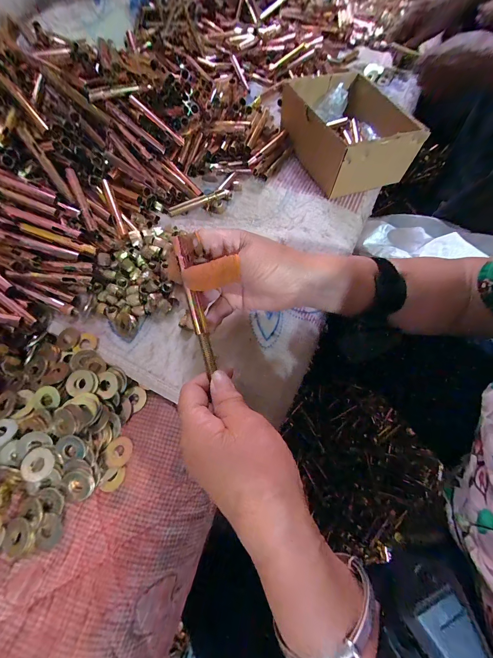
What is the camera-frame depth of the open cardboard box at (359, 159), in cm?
40.6
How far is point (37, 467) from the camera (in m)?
0.211
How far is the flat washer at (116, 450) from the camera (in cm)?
22.9
